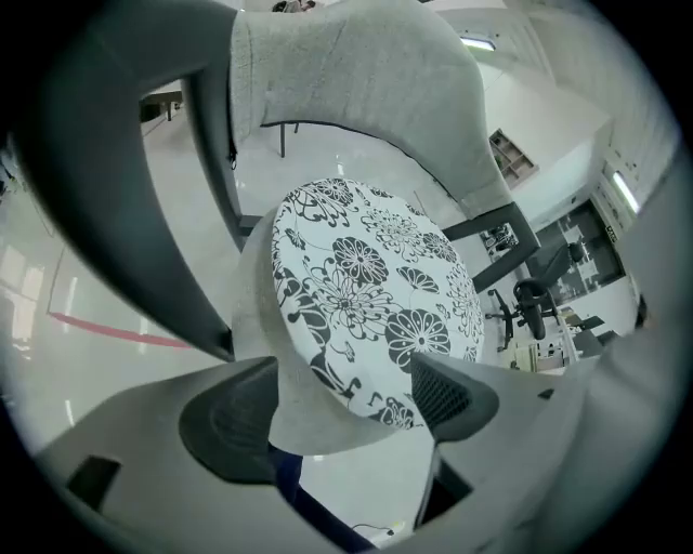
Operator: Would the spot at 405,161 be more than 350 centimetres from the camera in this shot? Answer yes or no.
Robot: no
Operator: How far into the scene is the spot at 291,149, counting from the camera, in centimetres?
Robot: 91.2 centimetres
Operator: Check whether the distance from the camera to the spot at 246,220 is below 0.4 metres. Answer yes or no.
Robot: yes
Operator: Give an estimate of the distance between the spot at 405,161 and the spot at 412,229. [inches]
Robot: 83.3 inches
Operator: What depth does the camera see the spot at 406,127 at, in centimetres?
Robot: 22.7 centimetres
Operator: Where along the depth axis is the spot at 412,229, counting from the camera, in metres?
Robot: 0.294 metres
